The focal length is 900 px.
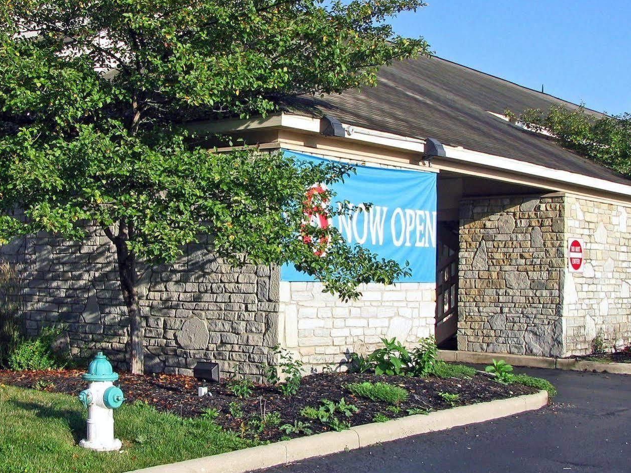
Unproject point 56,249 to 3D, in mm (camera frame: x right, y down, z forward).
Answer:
(-3915, 190, 13333)

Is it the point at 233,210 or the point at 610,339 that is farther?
the point at 610,339

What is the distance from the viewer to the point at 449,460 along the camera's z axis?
8241 millimetres

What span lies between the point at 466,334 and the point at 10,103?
10438 millimetres

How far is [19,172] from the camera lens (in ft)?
28.6

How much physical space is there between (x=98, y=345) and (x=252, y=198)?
4.49 metres

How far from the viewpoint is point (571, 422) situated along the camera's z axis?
10.5m

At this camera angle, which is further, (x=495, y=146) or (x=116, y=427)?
(x=495, y=146)

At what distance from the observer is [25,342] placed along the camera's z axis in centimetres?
1274

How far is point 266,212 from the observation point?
31.1ft

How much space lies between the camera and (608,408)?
11.7 metres

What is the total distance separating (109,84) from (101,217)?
1.77 m

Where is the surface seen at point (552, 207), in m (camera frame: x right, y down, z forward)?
(4.18, -0.51, 16.31)

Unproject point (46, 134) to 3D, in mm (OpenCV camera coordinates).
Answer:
(-3087, -1170, 10134)

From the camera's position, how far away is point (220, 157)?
9.49m

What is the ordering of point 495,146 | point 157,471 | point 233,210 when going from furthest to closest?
point 495,146, point 233,210, point 157,471

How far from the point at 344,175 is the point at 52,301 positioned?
489 centimetres

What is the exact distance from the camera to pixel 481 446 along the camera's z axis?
8.91 meters

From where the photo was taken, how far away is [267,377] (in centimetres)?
1067

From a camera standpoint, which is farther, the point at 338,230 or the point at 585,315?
the point at 585,315

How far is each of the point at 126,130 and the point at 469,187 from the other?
27.3ft

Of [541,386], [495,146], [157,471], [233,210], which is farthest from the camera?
[495,146]

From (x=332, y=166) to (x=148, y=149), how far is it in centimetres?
209
